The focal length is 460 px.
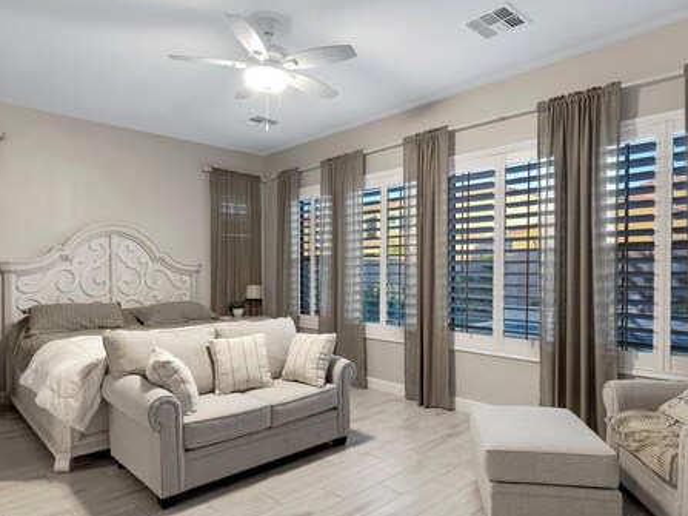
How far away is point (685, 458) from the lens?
2.04m

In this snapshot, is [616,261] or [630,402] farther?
[616,261]

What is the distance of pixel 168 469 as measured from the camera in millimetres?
2410

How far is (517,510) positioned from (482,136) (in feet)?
9.72

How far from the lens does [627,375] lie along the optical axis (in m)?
3.23

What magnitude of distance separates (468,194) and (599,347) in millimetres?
1630

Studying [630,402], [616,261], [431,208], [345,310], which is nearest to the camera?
[630,402]

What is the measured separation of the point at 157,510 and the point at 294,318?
336 centimetres

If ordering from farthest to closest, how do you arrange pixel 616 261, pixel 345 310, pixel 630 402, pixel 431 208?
pixel 345 310 → pixel 431 208 → pixel 616 261 → pixel 630 402

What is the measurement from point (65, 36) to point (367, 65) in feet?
7.17

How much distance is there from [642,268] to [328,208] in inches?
124

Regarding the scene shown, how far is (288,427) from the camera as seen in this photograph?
300cm

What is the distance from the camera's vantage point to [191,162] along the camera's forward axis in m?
5.63

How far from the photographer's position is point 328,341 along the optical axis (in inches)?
135

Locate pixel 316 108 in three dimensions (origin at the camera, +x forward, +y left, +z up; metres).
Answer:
(4.62, 0.29, 1.51)

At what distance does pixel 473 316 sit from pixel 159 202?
3748mm

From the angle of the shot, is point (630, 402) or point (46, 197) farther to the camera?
point (46, 197)

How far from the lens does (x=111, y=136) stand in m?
4.98

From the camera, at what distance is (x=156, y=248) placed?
5.20 metres

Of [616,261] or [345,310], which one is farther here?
[345,310]

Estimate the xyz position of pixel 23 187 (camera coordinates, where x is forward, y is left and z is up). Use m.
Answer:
(4.39, 3.14, 0.69)

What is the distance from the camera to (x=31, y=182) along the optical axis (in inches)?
175

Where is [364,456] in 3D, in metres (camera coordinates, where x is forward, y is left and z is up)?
(3.16, -0.14, -1.39)
